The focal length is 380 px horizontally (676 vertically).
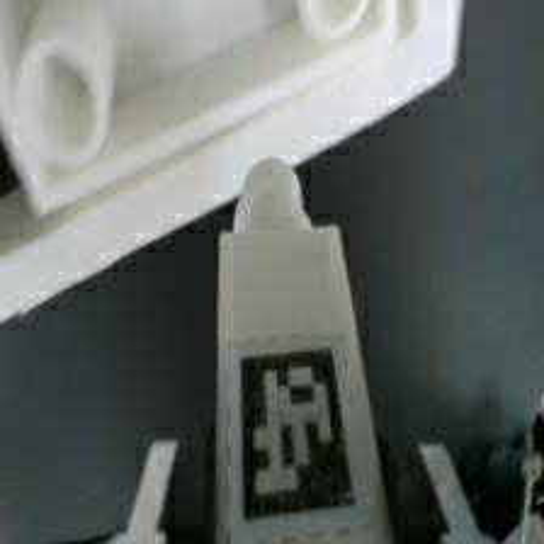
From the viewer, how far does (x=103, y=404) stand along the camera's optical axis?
283 mm

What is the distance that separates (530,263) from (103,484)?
365 mm

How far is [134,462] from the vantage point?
32.1cm

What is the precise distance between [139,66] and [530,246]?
288 millimetres

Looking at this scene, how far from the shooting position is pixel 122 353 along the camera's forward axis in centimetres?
26.5

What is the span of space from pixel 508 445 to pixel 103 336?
1.420 ft

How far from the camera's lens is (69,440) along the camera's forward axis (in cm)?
29.4

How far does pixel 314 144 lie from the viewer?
0.187 metres

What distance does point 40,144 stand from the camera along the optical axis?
164mm

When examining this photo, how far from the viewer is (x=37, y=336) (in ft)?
0.800

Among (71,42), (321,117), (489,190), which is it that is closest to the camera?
(71,42)

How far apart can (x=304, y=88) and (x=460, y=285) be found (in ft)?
0.621

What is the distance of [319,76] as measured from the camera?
0.572ft

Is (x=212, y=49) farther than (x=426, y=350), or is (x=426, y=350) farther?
(x=426, y=350)

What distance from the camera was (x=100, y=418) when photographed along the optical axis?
0.290 m

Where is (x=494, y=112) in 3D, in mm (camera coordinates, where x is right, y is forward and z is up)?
(134, 236, 53)

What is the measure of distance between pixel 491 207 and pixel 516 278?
0.064m

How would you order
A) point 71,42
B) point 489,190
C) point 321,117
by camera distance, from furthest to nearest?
point 489,190 → point 321,117 → point 71,42

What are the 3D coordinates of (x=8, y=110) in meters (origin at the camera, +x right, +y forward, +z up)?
(-0.109, 0.156, 0.036)

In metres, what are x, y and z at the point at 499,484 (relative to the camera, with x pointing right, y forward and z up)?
(0.278, 0.480, -0.152)

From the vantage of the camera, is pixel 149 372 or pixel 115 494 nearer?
pixel 149 372

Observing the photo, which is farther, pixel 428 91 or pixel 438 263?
pixel 438 263

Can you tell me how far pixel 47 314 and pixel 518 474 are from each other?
0.512 metres
